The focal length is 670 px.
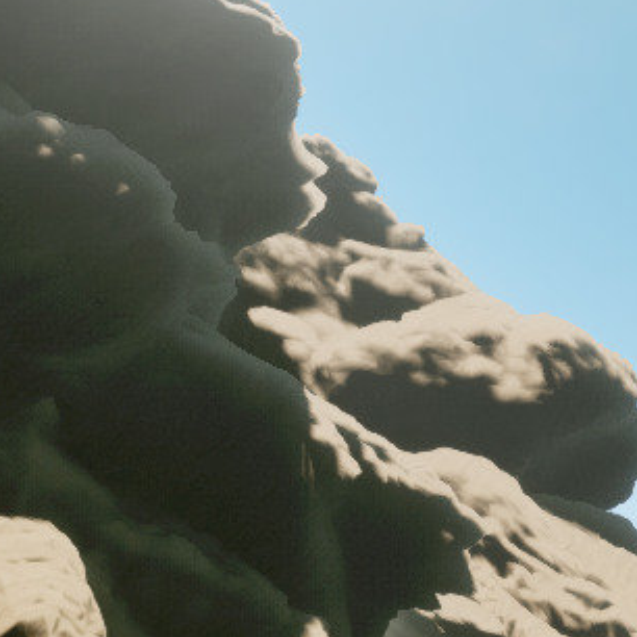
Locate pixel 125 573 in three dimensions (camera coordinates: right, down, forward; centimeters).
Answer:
(-780, 977, 2852)

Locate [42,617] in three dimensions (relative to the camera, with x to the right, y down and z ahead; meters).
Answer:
(-7.30, 7.56, 18.81)

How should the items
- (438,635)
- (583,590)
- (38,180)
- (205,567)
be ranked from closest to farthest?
(38,180)
(205,567)
(438,635)
(583,590)

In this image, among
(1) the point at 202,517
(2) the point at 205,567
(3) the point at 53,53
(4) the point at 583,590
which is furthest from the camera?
(4) the point at 583,590

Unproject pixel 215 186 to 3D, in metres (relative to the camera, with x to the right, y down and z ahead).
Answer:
(-9.50, -12.28, 59.06)

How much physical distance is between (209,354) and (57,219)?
38.0 ft

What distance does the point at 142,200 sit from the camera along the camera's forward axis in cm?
3377

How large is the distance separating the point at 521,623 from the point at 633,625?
934 centimetres

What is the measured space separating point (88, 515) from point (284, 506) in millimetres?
12313

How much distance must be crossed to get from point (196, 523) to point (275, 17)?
45.3m

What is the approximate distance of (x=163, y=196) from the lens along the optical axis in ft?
115

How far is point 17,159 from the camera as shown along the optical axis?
96.2 ft

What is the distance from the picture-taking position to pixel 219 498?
123 ft

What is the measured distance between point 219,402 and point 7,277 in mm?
13376

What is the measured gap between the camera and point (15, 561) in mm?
20090

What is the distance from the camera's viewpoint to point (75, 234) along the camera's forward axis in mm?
32683

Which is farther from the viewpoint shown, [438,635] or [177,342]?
[438,635]

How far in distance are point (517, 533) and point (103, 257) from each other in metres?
53.7

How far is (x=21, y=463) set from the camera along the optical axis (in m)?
27.0

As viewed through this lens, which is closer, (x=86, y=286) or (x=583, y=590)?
(x=86, y=286)

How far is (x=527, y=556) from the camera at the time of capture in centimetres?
7000

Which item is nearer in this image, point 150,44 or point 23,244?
point 23,244

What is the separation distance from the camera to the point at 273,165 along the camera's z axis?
2560 inches
